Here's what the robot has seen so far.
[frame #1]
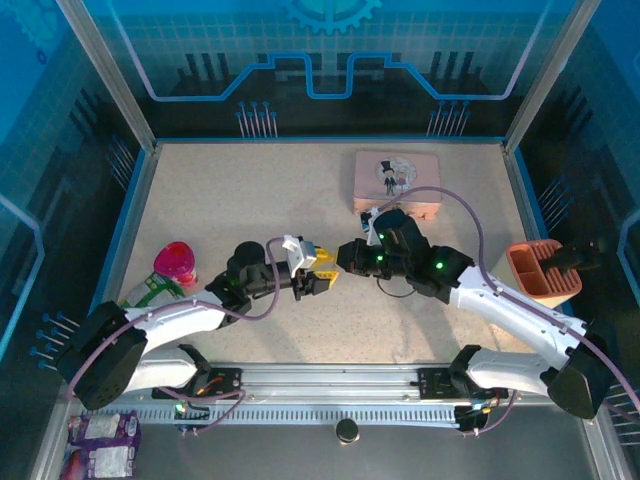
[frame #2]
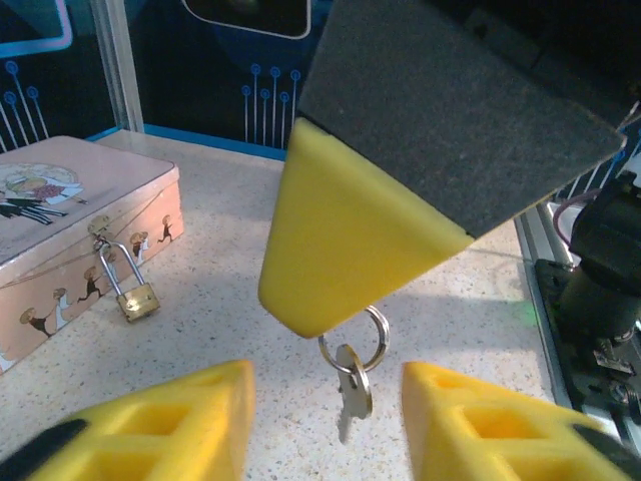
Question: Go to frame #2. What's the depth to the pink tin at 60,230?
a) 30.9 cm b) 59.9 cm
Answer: a

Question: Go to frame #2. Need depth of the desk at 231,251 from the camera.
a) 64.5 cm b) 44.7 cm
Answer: b

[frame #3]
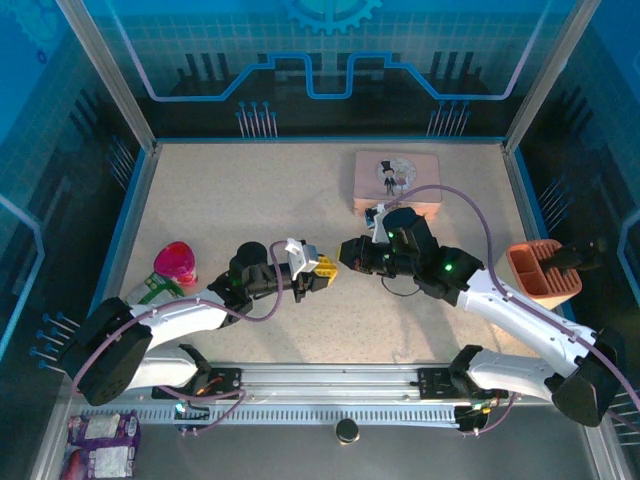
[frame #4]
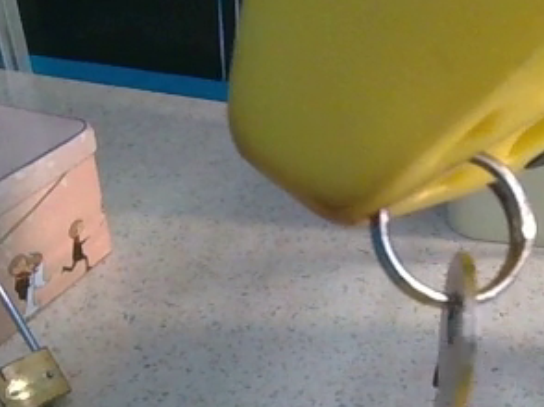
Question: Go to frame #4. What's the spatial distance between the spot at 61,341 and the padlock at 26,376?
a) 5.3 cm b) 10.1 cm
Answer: a

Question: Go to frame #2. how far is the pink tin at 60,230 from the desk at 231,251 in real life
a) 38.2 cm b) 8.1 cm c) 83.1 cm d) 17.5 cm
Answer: d

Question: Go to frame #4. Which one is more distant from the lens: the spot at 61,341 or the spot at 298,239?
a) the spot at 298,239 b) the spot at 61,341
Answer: a

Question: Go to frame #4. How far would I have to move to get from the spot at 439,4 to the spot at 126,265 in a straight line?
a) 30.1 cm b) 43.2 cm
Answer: b

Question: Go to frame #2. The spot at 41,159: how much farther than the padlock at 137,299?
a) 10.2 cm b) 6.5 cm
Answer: b

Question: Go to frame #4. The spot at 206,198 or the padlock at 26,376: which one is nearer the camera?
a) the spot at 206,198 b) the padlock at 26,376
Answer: b

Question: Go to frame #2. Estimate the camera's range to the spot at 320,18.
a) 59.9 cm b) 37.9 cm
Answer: a

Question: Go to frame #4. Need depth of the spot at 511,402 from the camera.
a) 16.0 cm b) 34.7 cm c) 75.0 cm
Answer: b

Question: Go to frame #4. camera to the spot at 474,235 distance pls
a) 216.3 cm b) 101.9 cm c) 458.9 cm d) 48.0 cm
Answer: d

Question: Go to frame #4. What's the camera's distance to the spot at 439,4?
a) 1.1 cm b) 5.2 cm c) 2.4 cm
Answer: b

